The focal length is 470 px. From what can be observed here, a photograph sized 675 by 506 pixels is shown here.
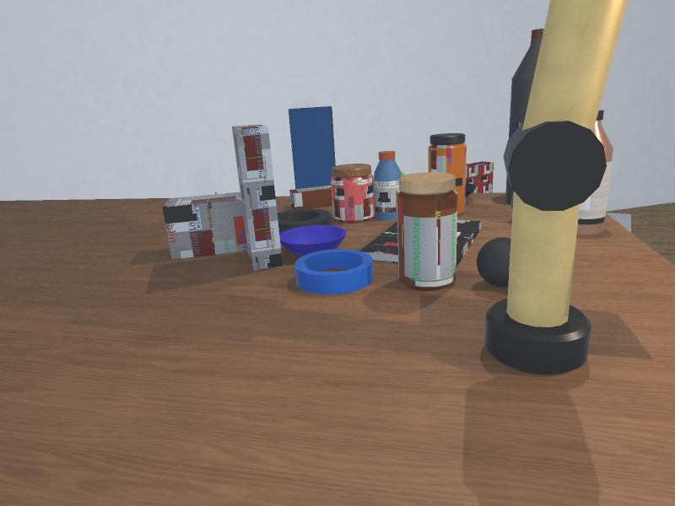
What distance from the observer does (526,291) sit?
0.365 metres

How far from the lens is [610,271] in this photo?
55.6cm

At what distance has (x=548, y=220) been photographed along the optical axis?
341mm

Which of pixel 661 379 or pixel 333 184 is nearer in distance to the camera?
pixel 661 379

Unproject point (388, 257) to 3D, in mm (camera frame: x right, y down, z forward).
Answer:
(70, 6, 637)

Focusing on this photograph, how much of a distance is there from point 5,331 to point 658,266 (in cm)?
75.3

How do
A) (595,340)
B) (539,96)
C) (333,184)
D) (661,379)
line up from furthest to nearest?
(333,184), (595,340), (661,379), (539,96)

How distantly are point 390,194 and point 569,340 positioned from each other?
0.518 metres

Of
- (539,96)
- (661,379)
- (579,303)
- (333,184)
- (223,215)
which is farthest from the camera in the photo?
(333,184)

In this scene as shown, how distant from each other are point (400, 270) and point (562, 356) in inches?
8.82

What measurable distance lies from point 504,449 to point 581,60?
256 millimetres

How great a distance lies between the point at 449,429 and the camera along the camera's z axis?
1.027 feet

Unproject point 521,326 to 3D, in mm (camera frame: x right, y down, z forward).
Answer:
(147, 59, 370)

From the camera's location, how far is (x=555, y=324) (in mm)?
367

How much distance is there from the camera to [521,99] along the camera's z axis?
32.96 inches

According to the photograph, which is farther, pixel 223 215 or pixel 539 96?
pixel 223 215

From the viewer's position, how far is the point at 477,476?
273mm

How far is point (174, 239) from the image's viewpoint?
697 mm

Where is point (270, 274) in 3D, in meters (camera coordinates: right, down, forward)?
(-0.089, 0.029, 0.619)

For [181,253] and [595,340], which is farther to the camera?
[181,253]

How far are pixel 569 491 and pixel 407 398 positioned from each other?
11.9 centimetres

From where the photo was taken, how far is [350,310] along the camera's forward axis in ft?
1.635

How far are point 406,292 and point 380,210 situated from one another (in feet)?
1.104
